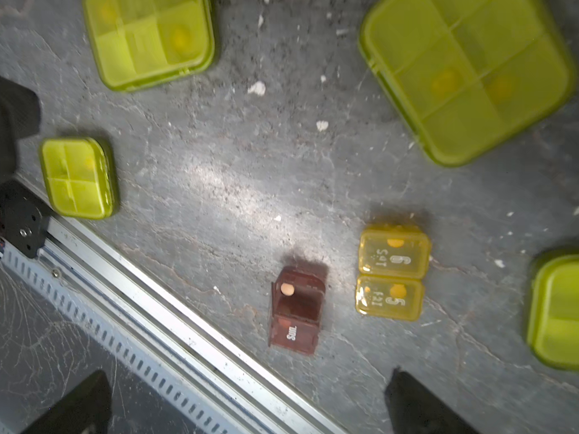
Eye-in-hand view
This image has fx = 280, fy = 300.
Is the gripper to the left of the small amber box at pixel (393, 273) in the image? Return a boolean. True
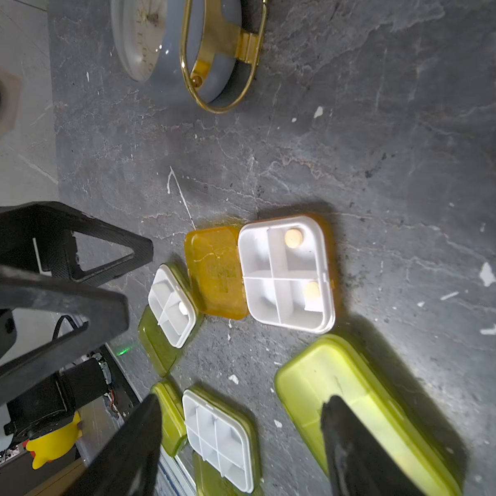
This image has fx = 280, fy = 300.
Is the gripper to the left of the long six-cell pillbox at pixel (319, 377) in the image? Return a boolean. True
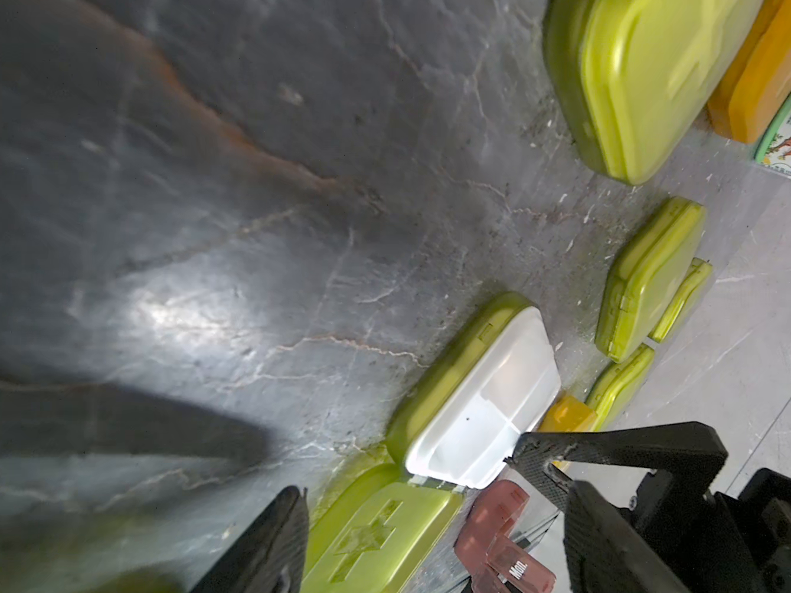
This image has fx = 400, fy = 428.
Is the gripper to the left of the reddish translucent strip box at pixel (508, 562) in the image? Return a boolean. True
